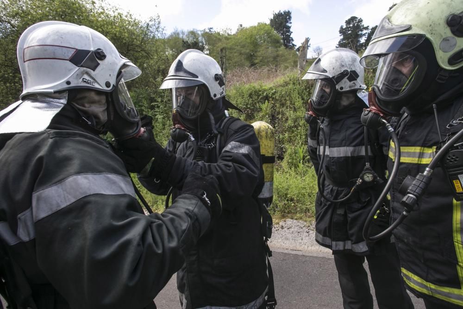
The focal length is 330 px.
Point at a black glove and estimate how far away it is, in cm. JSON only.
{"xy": [145, 154], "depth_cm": 97.8}
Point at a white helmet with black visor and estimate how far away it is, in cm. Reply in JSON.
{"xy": [193, 83], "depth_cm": 122.7}
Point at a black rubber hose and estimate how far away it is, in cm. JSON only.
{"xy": [384, 194], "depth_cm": 91.5}
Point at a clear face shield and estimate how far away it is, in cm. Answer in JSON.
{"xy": [122, 112], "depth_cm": 88.8}
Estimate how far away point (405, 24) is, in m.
0.911
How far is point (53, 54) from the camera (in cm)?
75.0
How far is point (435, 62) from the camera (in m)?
0.893
